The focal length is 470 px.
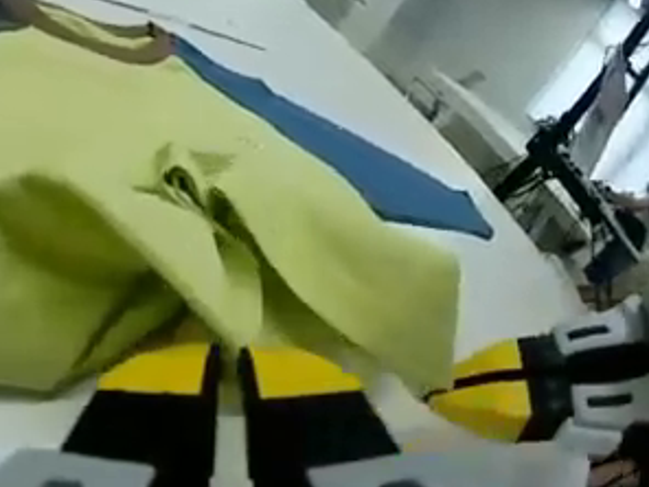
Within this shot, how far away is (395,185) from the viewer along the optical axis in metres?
0.452

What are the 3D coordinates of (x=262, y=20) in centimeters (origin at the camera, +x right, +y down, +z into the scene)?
(-7.8, -30.3, 57.9)

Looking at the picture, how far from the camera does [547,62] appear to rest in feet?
13.653

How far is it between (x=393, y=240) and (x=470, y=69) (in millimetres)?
4936

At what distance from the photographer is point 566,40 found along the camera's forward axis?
4022 mm

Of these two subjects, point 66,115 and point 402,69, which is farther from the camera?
point 402,69

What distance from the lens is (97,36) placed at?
10.21 inches

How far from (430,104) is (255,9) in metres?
2.706

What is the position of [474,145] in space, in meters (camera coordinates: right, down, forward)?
(0.874, -0.515, 2.521)

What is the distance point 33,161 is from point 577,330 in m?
0.283

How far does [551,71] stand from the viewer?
4.160 m

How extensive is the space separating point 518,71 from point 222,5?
4610mm

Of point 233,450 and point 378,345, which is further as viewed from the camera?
point 378,345

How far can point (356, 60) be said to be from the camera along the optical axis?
31.49 inches

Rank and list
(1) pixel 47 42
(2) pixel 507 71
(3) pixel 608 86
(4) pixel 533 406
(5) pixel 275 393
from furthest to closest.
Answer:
(2) pixel 507 71 → (3) pixel 608 86 → (1) pixel 47 42 → (4) pixel 533 406 → (5) pixel 275 393

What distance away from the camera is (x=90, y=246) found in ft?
0.406

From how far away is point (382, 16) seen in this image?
4.220 m

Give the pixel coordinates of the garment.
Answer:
[49, 218]
